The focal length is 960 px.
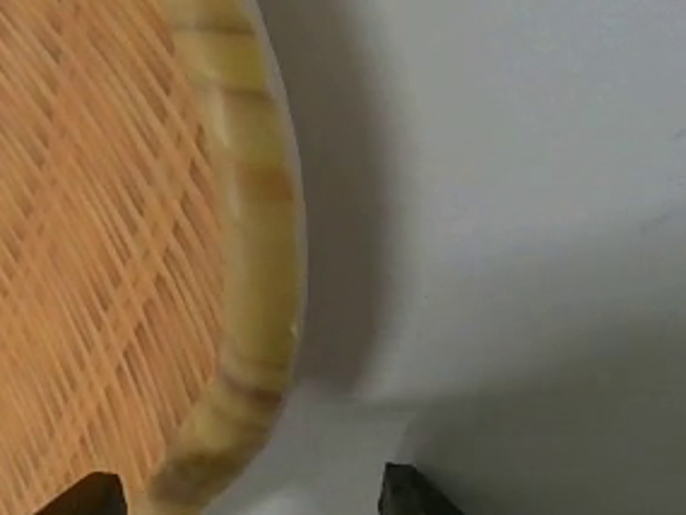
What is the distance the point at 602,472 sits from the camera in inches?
5.01

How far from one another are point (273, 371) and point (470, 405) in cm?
3.1

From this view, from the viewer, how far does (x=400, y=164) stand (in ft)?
0.447

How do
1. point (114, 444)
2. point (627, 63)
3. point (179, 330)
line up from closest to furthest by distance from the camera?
point (627, 63) < point (179, 330) < point (114, 444)

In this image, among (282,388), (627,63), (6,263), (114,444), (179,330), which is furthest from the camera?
(6,263)

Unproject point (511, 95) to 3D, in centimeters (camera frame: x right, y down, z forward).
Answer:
(2.1, -2.0, 12.2)

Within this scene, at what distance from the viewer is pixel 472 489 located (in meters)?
0.144

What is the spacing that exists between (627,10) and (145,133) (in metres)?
0.072

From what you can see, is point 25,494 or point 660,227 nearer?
point 660,227

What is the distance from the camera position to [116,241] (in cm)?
16.2

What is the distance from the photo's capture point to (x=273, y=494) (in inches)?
7.02

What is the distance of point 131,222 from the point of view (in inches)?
6.17

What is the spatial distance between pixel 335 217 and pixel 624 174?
0.156 feet

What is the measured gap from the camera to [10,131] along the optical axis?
181 mm

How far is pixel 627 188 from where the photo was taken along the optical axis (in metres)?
0.115

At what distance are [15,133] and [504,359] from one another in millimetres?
103

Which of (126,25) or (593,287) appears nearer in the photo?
(593,287)

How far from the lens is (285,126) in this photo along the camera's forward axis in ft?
0.392

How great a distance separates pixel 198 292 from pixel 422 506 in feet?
0.160

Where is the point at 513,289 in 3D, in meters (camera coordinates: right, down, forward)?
(0.023, 0.005, 0.129)

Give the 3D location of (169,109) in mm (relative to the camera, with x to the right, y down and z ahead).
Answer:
(-25, -21, 139)

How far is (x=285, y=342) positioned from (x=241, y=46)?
0.038m

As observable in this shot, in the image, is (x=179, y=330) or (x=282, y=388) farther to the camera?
(x=179, y=330)
